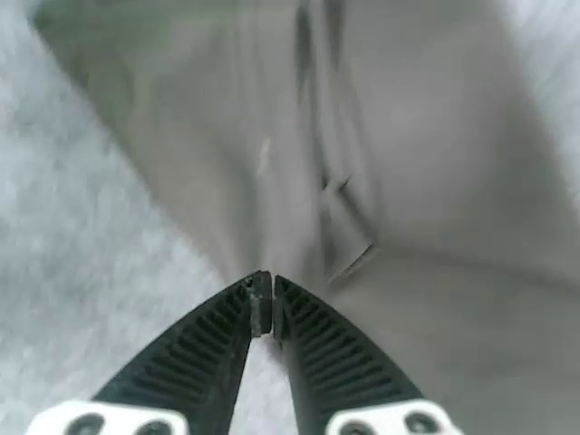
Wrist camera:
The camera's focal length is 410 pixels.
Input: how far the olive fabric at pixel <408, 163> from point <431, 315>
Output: Approx. 7.5 centimetres
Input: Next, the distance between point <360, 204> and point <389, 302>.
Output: Approx. 5.0 centimetres
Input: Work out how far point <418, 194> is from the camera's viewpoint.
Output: Approx. 16.8 centimetres
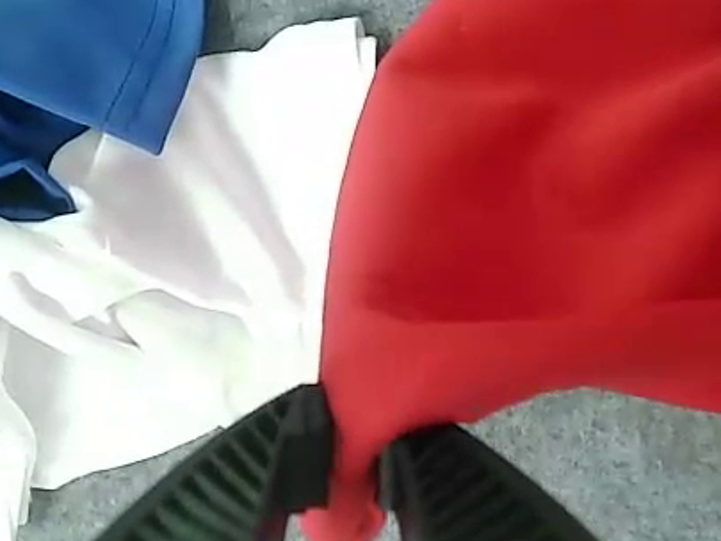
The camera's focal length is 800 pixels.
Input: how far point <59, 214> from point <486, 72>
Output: Approx. 11.7 centimetres
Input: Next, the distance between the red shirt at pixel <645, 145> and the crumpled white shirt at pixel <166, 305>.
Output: Approx. 13.8 centimetres
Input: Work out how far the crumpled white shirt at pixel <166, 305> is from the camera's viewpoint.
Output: Approx. 23.5 centimetres
